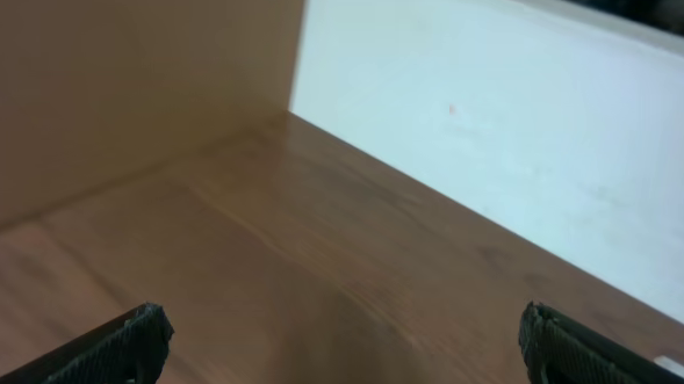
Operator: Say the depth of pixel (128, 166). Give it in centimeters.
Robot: Pixel (128, 166) sits about 60.1 cm away.
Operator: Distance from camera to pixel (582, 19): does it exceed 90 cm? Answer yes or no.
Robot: No
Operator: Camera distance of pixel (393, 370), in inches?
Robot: Its depth is about 17.8 in.
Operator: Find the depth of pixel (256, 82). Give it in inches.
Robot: Roughly 29.4 in from the viewpoint.
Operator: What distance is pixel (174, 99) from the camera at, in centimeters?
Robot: 60.9 cm or so.
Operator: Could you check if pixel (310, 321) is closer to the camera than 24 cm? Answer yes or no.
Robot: No
